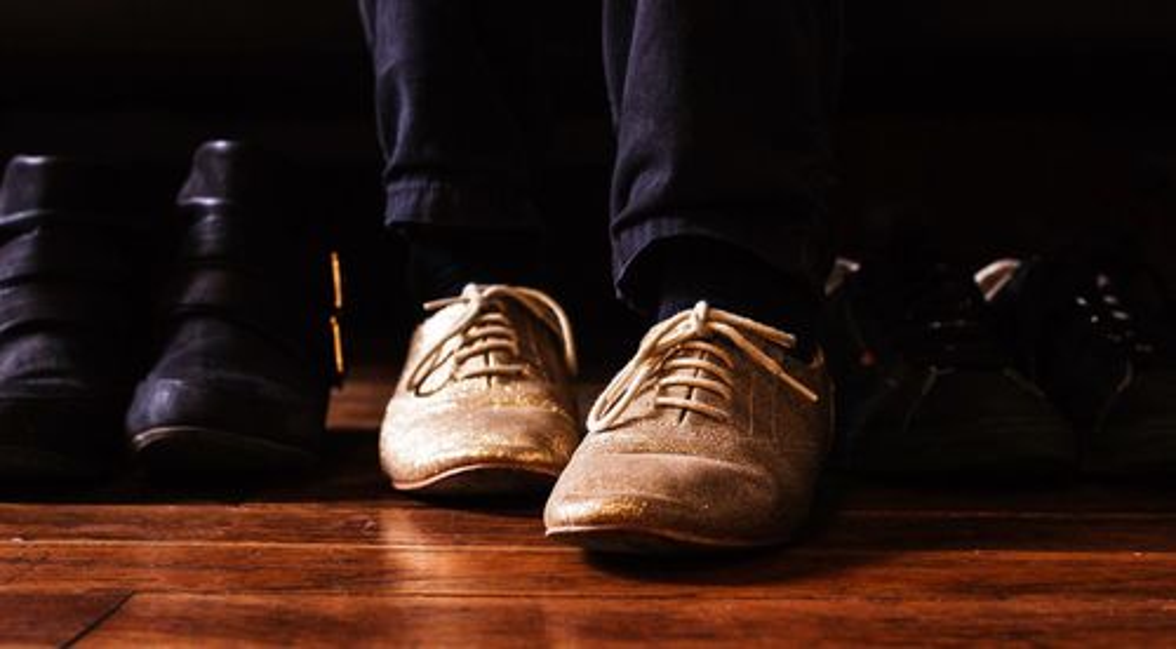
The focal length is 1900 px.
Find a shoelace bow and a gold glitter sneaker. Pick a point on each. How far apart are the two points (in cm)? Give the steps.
Shoelace bow: at (706, 365), depth ≈ 90.6 cm
Gold glitter sneaker: at (699, 443), depth ≈ 87.9 cm
Gap in the image plane ≈ 3.6 cm
Depth gap = 90.6 - 87.9 = 2.7 cm
Distance = √(gap in the image plane² + depth gap²) = √(3.6² + 2.7²) = 4.5 cm
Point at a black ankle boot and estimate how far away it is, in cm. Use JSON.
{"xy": [241, 325], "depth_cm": 106.4}
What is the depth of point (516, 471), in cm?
94.5
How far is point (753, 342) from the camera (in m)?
0.929
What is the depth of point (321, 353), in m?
1.120
